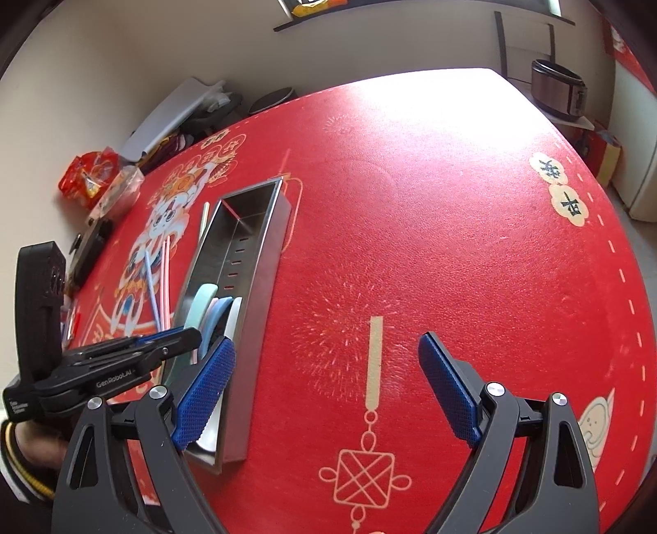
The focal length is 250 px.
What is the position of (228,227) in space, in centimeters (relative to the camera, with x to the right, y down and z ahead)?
(-11.9, -5.7, 29.8)

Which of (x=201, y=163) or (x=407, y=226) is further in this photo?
(x=201, y=163)

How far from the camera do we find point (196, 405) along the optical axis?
0.073m

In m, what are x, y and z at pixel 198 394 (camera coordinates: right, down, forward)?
(-0.045, 0.044, 0.076)

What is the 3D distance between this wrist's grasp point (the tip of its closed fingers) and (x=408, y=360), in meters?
0.073

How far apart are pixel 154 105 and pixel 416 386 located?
5.348 ft

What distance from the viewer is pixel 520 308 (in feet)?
0.481

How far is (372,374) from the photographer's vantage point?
0.169m

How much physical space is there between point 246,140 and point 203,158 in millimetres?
133

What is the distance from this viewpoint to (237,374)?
172 mm

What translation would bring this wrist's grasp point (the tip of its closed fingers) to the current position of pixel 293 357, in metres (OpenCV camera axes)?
(-0.025, 0.032, 0.068)

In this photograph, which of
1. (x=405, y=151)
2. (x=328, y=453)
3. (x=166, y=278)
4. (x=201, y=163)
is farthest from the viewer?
(x=201, y=163)

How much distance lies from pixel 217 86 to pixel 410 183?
4.025 ft

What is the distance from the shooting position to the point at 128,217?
1.865 feet

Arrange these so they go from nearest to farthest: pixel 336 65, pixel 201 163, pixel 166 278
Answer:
pixel 166 278
pixel 201 163
pixel 336 65

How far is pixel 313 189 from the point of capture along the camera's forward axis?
291 millimetres

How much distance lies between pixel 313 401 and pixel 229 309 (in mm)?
123

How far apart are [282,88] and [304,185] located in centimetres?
111.3

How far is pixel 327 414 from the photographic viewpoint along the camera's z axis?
0.543ft

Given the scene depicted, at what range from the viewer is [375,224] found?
23.2 centimetres

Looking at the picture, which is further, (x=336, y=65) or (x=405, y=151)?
(x=336, y=65)

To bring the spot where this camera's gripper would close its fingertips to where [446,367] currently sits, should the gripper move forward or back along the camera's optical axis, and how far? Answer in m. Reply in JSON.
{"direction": "back", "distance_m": 0.045}

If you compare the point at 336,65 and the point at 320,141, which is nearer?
the point at 320,141

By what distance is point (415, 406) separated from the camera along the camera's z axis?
147 millimetres

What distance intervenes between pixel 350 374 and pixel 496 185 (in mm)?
227

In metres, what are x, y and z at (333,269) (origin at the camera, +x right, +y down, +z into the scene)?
(0.009, -0.003, 0.225)

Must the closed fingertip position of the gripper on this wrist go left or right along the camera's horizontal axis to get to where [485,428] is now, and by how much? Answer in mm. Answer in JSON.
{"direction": "right", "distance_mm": 48}
